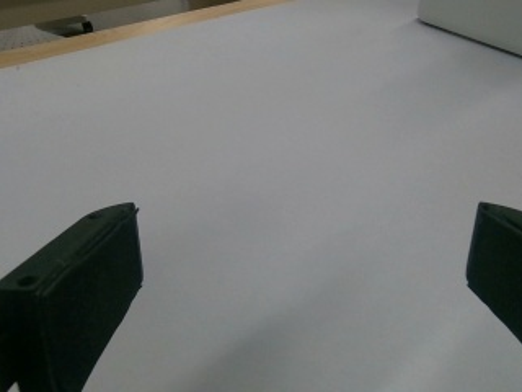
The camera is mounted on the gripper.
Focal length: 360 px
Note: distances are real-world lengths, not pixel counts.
<question>Estimate the distance that separates pixel [250, 141] and pixel [341, 333]. Tell me briefly.</question>
<answer>approx 139 mm</answer>
<question>How far into the scene is pixel [184, 320], counting from the camera? Answer in a sentence.</question>
<answer>That's 150 mm.</answer>
<question>distance from camera to pixel [408, 164]? Tell me briefly.</question>
<answer>Maybe 225 mm.</answer>
<question>How far is pixel [120, 285] to pixel [184, 320]? Tell me briefly.</question>
<answer>Close to 75 mm.</answer>
<question>i need the depth for pixel [341, 333]
Answer in a sentence.</question>
<answer>The camera is 146 mm from pixel [341, 333].</answer>
<question>Which is closer: pixel [418, 190], pixel [250, 141]? Tell me briefly.</question>
<answer>Pixel [418, 190], it seems.</answer>
<question>What's the straight distance from pixel [193, 280] over to pixel [408, 164]? Tell me briefly.</question>
<answer>Estimated: 152 mm.</answer>
<question>For this image, determine the depth of pixel [193, 280]. Tell me briefly.</question>
<answer>Close to 164 mm.</answer>
